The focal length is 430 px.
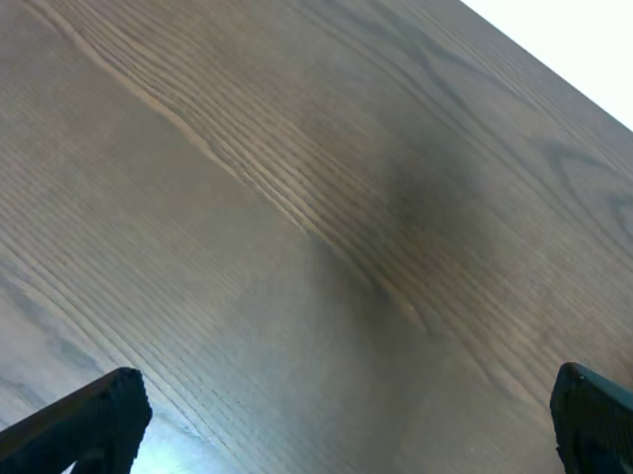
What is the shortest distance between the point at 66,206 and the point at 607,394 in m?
0.403

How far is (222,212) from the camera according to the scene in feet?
1.280

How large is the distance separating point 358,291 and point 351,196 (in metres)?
0.092

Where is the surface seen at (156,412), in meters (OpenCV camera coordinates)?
(-0.123, 0.136, 0.336)

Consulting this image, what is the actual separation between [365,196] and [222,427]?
0.236 meters

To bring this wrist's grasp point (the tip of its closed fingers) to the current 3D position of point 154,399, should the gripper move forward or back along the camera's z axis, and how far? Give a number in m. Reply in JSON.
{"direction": "forward", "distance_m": 0.243}

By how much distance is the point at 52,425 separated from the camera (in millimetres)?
73

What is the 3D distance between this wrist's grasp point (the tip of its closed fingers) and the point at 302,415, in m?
0.277

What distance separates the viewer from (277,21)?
1.512 ft

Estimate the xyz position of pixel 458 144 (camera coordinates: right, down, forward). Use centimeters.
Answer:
(15.0, -9.8, 44.5)

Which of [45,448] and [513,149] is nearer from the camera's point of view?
[45,448]

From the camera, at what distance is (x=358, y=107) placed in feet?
1.450

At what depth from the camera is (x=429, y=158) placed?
43.5 centimetres

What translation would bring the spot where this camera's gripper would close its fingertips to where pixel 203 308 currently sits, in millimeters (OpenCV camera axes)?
(-98, 26, 268)

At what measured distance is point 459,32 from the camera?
49.1 centimetres

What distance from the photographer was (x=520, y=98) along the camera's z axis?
0.474m

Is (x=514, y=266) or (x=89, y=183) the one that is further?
(x=514, y=266)

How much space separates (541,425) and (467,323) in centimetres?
11.0

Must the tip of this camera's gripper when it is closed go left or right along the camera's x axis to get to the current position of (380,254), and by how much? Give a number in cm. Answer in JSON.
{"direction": "right", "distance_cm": 5.6}

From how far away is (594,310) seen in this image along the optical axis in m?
0.409

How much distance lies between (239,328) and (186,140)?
182 mm

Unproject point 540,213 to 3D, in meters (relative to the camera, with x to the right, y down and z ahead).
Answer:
(0.233, -0.024, 0.433)

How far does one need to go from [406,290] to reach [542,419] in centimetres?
16.7

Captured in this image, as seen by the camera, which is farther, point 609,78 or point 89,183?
point 609,78

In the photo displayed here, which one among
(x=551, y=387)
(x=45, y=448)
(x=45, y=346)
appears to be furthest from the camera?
(x=551, y=387)

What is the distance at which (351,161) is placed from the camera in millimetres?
422

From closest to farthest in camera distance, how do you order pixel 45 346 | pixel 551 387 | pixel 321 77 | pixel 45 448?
pixel 45 448, pixel 45 346, pixel 551 387, pixel 321 77
